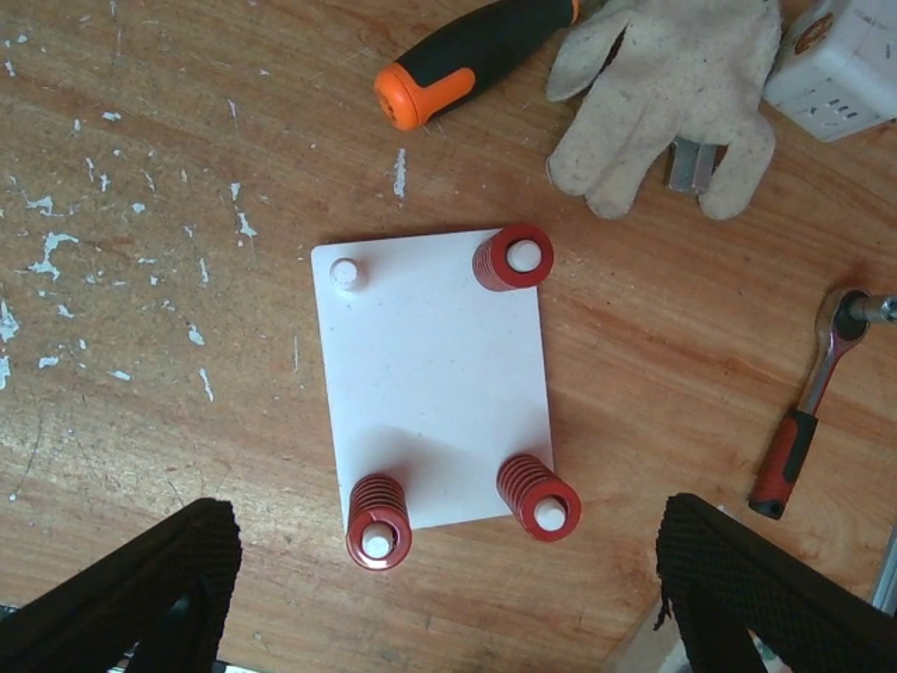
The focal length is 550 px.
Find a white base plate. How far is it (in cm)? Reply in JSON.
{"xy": [436, 365], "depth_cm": 29.8}
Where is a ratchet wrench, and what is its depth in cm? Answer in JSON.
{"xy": [813, 407], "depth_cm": 32.9}
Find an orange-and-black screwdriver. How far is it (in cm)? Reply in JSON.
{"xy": [477, 58], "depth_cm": 27.3}
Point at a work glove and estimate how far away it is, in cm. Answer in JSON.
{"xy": [673, 84], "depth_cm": 27.5}
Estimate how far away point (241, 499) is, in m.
0.303
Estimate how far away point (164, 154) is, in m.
0.290
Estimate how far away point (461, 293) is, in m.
0.298
